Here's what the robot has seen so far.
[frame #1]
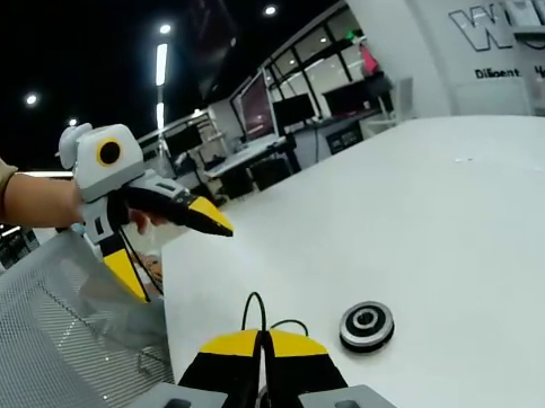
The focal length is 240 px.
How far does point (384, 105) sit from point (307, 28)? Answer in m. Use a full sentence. Taking depth into account, point (307, 28) and point (384, 105) are 1.99 metres apart.
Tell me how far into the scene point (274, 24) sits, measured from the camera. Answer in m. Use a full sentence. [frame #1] As far as I can tell, point (274, 24) is 2.81 metres from the camera.
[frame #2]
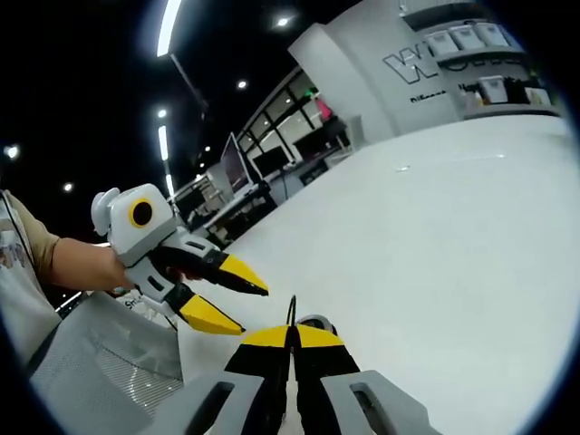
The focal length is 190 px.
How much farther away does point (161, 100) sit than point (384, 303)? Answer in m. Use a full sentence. Along the optical axis, point (161, 100) is offset behind point (384, 303) by 1.44 metres.
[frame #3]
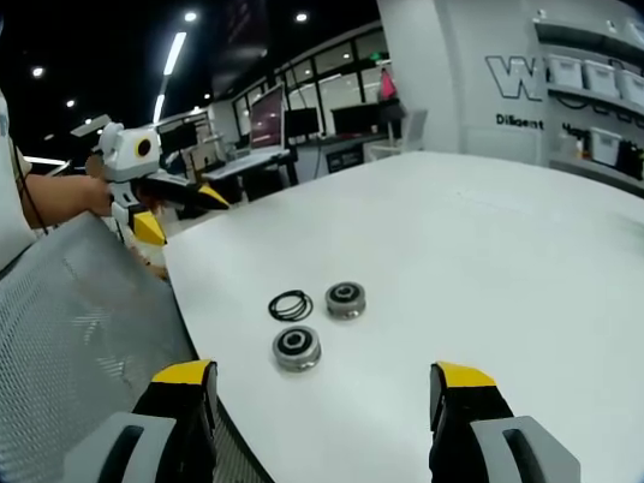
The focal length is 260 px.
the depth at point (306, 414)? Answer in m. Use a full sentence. The estimated depth of point (306, 414) from the camera is 0.16 metres.
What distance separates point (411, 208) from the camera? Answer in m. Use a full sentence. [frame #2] The camera sees point (411, 208) at a depth of 0.24 metres.
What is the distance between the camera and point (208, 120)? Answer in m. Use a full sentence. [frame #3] Looking through the camera, point (208, 120) is about 3.95 metres away.
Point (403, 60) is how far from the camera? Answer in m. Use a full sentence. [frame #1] The camera depth at point (403, 60) is 1.69 metres.
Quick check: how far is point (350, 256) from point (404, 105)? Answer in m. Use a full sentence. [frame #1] Point (350, 256) and point (404, 105) sit about 2.03 metres from each other.
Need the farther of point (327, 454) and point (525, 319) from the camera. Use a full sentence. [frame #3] Comparing point (327, 454) with point (525, 319), the object at greater depth is point (525, 319).
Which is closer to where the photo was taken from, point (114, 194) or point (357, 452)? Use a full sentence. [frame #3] Between point (114, 194) and point (357, 452), the one closer to the camera is point (357, 452).
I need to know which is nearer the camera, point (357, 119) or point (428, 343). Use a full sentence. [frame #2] From the camera's viewpoint, the closer of point (357, 119) and point (428, 343) is point (428, 343).
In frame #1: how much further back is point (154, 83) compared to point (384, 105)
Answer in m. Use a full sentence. Point (154, 83) is farther from the camera than point (384, 105) by 0.99 metres.
